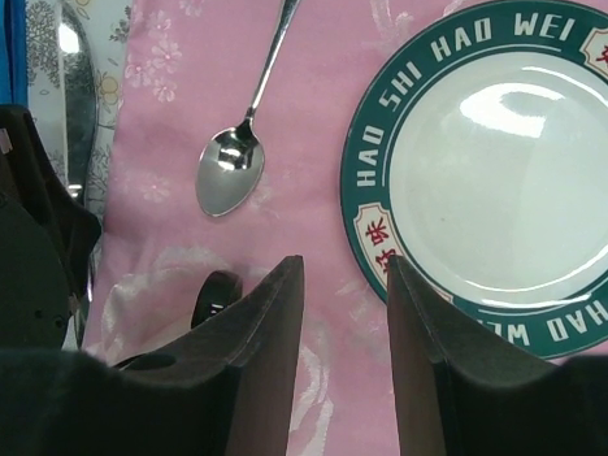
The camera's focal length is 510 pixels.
Operator: At what distance from the camera does point (507,259) appear?
A: 291 mm
B: 151 mm
C: 561 mm
Robot: A
Operator: Looking at this photo, what's the depth of point (585,272)?
A: 447 mm
B: 700 mm
C: 285 mm
D: 182 mm
Robot: C
Operator: Now find how far point (85,5) is from point (585,272).
A: 182 mm
B: 335 mm
C: 616 mm
D: 1135 mm
Robot: B
Operator: Let me know the depth of point (390,21).
A: 284 mm
B: 555 mm
C: 145 mm
Robot: A
Operator: how far away is point (343,370) from the camera in this shot
A: 665 mm
B: 317 mm
Robot: B
Operator: please estimate depth for point (556,286)
A: 513 mm
B: 289 mm
Robot: B
